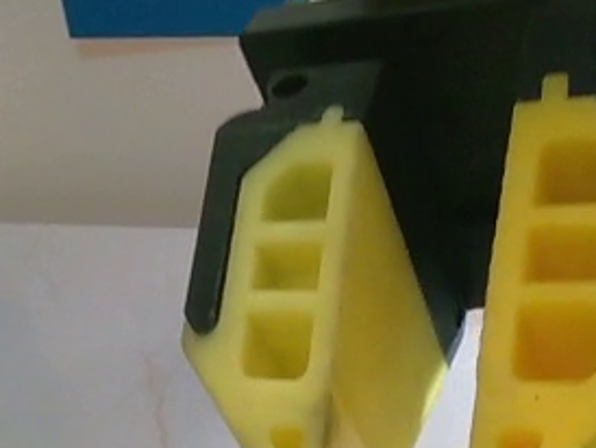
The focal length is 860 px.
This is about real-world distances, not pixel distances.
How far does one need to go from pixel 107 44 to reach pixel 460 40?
633 mm

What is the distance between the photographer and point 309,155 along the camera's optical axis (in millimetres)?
129

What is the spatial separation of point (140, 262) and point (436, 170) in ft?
1.648

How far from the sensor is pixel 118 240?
672 millimetres

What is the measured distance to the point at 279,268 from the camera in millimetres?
125

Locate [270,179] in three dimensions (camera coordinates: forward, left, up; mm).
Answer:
(130, 4, 6)

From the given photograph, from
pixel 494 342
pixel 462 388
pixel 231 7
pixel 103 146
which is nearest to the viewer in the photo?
pixel 494 342

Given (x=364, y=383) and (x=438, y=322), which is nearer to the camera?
(x=364, y=383)

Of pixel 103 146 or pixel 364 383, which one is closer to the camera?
pixel 364 383

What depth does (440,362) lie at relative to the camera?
15.7cm

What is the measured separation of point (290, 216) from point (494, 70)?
0.134 feet

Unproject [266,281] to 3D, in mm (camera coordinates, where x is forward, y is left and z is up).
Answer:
(125, 4, -9)

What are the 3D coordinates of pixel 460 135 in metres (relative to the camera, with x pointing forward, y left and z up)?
(0.149, -0.028, 0.015)

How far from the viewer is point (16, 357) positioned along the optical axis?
20.92 inches

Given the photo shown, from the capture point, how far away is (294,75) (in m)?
0.147

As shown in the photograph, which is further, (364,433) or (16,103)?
(16,103)

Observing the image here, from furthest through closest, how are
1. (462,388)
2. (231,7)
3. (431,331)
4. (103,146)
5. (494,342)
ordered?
(103,146)
(231,7)
(462,388)
(431,331)
(494,342)

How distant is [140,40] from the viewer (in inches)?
28.54

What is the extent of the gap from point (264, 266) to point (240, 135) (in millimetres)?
23

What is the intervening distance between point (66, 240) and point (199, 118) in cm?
15.0

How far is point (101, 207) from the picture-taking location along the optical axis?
0.799m

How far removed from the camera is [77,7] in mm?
728

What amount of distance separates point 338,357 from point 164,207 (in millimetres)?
679
